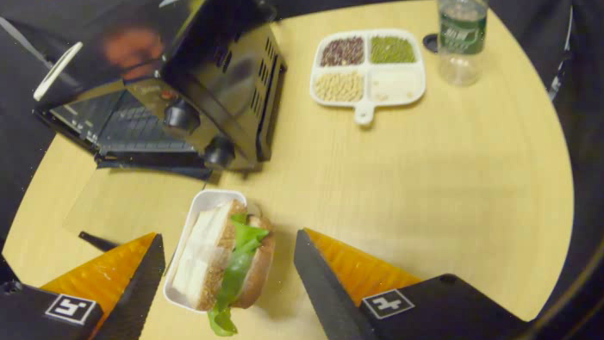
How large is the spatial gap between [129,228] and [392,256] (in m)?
0.333

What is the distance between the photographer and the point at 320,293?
4.46 inches

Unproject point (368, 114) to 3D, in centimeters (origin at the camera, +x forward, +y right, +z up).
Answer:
(32.1, 8.2, 7.0)

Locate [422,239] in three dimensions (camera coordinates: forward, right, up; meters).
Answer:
(0.251, 0.124, -0.080)

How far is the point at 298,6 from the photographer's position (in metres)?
0.545

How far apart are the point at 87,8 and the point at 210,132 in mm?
748

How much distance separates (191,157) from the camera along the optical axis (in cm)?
32.7

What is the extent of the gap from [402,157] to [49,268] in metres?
0.621

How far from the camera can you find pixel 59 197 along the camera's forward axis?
0.429 meters

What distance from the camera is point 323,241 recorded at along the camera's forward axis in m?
0.144

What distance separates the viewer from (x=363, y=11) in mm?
458

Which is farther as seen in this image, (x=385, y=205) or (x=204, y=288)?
(x=385, y=205)

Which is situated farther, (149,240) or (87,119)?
(87,119)

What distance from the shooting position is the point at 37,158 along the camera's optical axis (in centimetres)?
82.8

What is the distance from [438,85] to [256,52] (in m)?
0.255

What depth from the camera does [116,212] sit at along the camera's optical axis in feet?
1.151

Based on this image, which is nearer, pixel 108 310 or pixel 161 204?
pixel 108 310

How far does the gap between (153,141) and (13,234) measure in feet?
2.047

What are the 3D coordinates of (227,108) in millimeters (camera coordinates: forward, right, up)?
(259, -72, 68)

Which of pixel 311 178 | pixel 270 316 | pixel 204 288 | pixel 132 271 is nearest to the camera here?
pixel 132 271

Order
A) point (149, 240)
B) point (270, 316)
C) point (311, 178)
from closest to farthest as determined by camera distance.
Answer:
1. point (149, 240)
2. point (270, 316)
3. point (311, 178)

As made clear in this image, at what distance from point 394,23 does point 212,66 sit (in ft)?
1.219

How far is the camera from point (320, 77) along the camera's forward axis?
373mm
